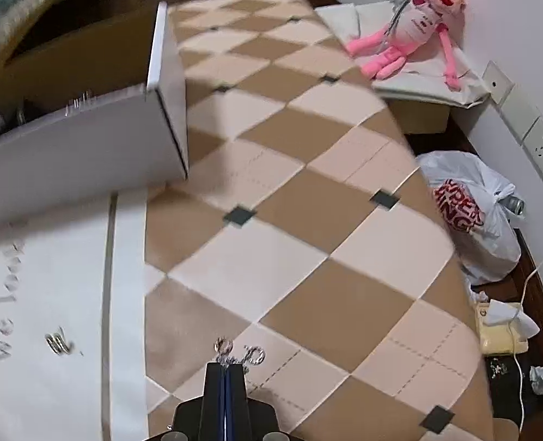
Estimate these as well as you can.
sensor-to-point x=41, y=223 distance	7.3 in
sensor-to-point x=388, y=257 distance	6.6 in
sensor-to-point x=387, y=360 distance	5.5 in
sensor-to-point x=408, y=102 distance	26.0 in
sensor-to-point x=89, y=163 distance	6.5 in
